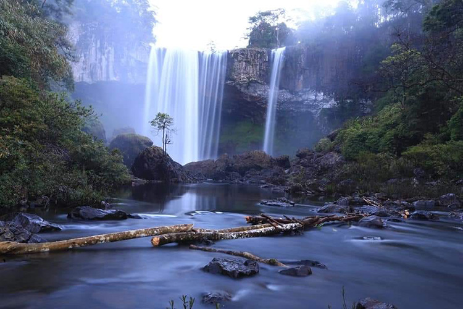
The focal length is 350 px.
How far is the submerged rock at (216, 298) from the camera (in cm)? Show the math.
Endpoints: (201, 298), (231, 296)
Physical size ≈ 34.8 cm
Size in the image = √((231 - 201)² + (298 - 296)²) = 30 px
Depth = focal length × physical size / size in the image = 350 × 34.8 / 30 = 406.0 cm
